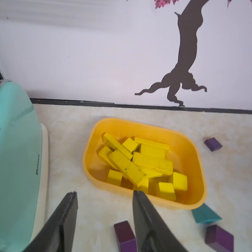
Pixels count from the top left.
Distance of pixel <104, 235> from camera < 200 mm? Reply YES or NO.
NO.
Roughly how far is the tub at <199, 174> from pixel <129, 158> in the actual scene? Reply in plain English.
Around 144 mm.
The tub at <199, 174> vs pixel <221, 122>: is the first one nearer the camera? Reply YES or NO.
YES.
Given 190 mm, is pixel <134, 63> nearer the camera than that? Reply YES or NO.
NO.
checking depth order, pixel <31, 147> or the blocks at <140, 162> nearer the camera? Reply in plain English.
Pixel <31, 147> is in front.
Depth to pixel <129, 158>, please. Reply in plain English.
Maybe 342 mm.
